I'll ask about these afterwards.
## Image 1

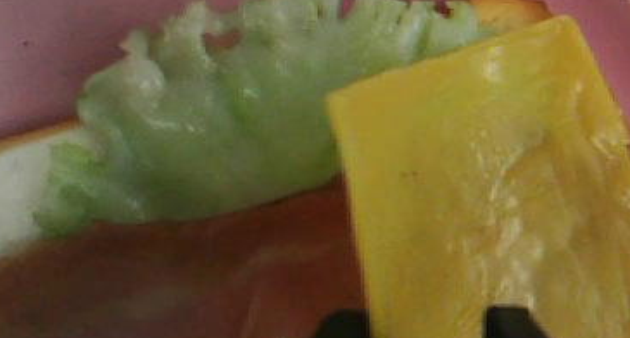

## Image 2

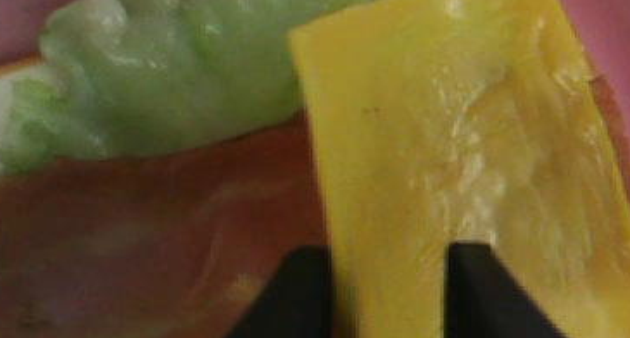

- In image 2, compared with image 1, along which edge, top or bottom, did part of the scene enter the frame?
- bottom
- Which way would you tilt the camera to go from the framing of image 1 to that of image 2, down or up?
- down
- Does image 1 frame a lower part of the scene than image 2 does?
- no
